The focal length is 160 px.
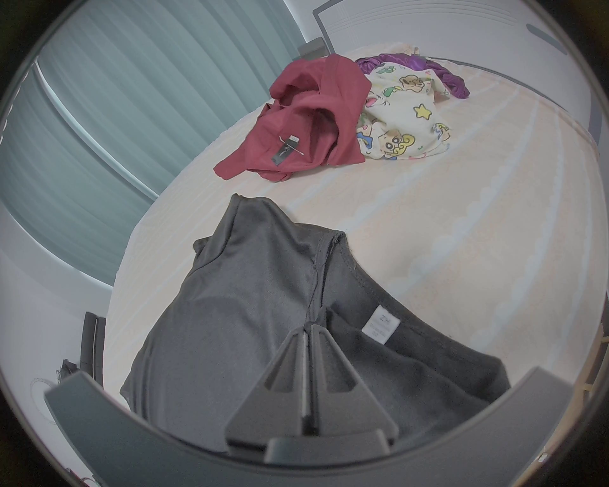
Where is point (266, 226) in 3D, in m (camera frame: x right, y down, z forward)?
(-0.044, -0.020, 0.191)

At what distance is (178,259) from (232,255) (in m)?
0.195

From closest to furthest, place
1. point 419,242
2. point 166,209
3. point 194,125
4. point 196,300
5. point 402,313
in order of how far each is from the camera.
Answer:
point 402,313, point 419,242, point 196,300, point 166,209, point 194,125

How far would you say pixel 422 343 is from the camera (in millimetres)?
90

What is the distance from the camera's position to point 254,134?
201 mm

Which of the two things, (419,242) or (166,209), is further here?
(166,209)

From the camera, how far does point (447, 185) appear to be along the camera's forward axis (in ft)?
0.439

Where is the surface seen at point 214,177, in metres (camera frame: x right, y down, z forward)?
(-0.260, -0.192, 0.424)

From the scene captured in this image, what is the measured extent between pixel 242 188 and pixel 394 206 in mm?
268

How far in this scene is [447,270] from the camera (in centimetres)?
10.6

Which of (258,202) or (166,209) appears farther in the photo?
(166,209)

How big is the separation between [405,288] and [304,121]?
0.193 m

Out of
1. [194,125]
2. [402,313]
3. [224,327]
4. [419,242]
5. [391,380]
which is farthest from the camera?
[194,125]

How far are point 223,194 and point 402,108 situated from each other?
35.1cm

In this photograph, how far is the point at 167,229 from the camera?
1.401 feet

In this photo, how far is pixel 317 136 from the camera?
183 millimetres

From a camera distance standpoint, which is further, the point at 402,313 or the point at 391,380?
the point at 402,313

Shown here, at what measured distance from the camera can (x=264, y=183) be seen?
0.889 feet

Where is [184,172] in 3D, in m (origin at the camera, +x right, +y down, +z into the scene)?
(-0.724, -0.432, 0.806)

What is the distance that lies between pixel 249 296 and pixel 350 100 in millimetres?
266

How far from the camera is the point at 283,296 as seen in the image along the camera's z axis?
148mm

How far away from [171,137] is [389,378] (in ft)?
5.454

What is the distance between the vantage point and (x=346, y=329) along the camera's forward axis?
0.114 m
